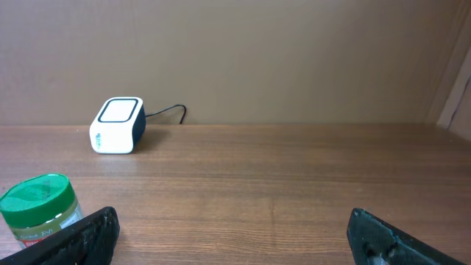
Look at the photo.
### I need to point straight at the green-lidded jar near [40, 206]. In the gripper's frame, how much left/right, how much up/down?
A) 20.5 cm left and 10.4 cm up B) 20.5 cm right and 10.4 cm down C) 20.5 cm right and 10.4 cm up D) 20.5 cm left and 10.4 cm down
D

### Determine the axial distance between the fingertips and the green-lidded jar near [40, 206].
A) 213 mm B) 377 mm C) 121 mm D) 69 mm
C

